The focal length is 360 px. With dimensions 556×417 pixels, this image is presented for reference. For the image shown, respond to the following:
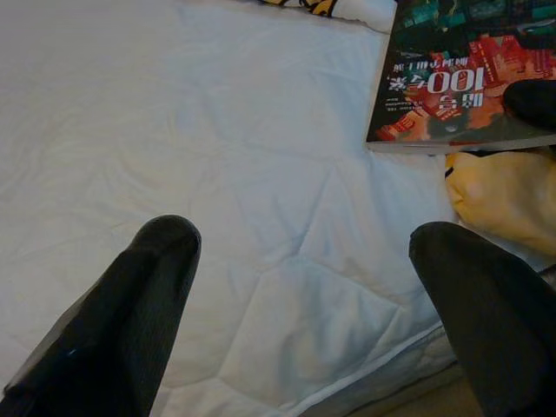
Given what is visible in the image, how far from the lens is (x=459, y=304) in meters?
0.081

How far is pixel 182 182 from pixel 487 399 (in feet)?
1.018

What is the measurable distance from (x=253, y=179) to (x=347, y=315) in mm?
144

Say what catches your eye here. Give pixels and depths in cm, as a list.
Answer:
- book (460,87): 30.1 cm

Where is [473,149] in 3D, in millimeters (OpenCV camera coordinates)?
(153, -48, 280)

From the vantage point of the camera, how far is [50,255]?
32.8 cm

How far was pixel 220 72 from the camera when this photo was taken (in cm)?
42.3

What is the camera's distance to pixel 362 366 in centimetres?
28.8

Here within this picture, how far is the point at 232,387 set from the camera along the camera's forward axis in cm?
27.5

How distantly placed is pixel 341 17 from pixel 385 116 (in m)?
0.171

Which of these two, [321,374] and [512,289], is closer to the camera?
[512,289]

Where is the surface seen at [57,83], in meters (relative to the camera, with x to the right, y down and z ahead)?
(-0.314, -0.177, 0.496)

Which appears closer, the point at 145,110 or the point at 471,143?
the point at 471,143

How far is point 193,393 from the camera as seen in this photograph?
0.900 ft

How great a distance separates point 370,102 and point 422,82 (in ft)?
0.159

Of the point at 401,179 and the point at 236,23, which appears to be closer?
the point at 401,179

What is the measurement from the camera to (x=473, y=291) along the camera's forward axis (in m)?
0.075

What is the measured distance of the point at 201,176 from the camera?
341 mm
